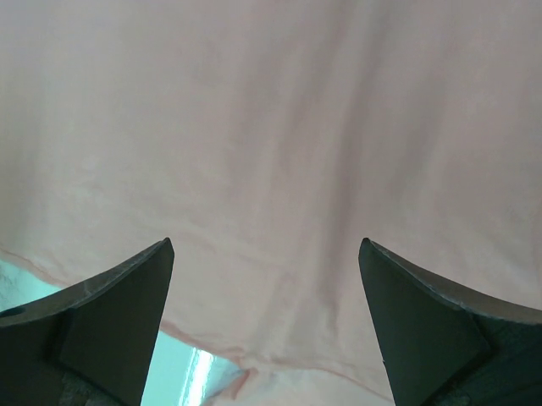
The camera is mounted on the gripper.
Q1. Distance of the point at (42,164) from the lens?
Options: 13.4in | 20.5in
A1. 13.4in

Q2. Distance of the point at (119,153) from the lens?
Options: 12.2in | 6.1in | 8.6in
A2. 12.2in

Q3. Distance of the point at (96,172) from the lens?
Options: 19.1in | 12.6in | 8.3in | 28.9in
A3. 12.6in

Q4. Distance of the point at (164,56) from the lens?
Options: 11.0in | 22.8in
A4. 11.0in

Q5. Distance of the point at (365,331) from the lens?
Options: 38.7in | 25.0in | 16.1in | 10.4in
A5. 10.4in

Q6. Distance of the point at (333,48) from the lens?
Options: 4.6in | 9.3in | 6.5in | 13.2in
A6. 9.3in

